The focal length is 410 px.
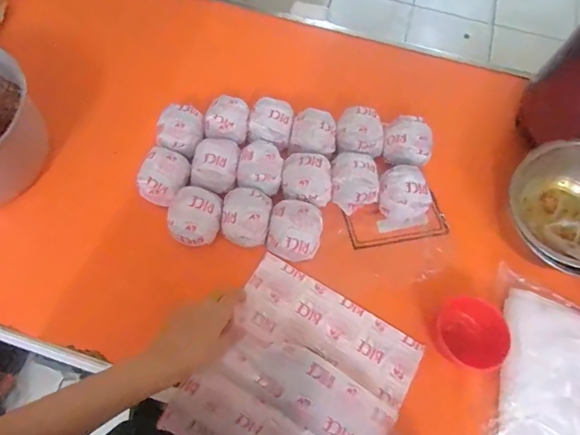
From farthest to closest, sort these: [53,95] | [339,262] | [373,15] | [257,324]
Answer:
[373,15] > [53,95] > [339,262] > [257,324]

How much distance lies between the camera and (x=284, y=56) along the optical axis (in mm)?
812

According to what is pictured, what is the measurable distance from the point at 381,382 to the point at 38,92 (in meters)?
0.732

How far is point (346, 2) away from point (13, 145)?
1.970 meters

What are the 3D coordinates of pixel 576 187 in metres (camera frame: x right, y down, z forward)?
(0.394, -0.042, 0.611)

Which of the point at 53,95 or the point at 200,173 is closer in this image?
the point at 200,173

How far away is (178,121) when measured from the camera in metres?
0.622

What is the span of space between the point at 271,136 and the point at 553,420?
50.8cm

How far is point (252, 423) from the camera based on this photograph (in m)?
0.520

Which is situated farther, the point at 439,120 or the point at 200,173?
the point at 439,120

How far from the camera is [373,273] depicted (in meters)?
0.616

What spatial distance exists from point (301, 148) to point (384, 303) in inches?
10.26

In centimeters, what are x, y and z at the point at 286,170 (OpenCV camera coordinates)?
(-0.5, -7.1, 62.0)

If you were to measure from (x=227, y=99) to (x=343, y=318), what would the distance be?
38.3cm

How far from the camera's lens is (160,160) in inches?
23.27

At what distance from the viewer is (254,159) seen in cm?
60.9

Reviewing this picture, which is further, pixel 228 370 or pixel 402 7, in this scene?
pixel 402 7

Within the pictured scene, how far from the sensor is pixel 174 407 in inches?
20.43

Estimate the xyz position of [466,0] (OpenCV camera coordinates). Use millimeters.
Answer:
(923, -1146, 2276)

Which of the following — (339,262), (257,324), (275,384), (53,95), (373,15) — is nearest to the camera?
(275,384)

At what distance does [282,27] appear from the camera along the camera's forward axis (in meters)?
0.796

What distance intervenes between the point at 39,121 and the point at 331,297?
1.803 ft

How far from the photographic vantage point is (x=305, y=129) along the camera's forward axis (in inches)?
25.40
